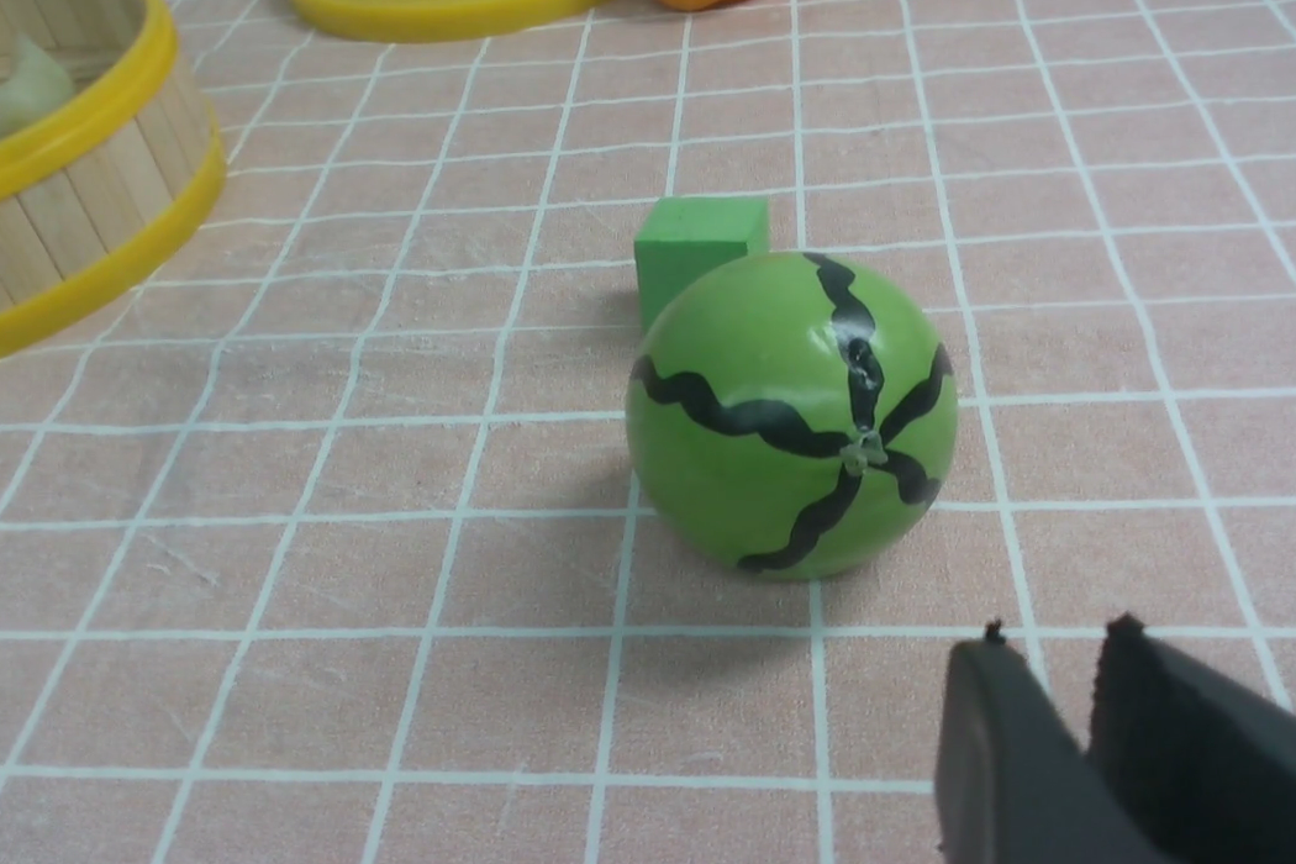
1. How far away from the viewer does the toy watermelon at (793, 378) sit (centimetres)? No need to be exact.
24 centimetres.
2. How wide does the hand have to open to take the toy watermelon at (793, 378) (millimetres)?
74 millimetres.
